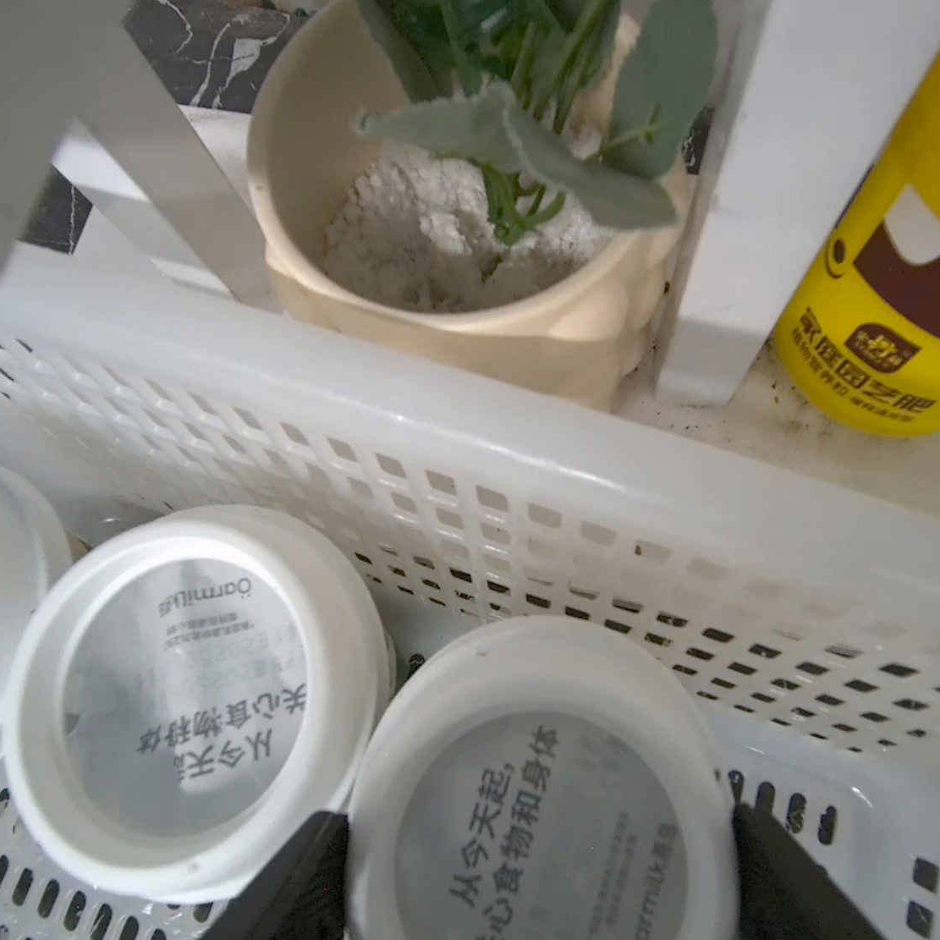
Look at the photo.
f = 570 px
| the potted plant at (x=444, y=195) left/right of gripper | left |
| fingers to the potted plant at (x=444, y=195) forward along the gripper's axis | 4.4 in |
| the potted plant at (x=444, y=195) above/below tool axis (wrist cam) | up 3.6 in |
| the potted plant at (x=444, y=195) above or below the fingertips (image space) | above |
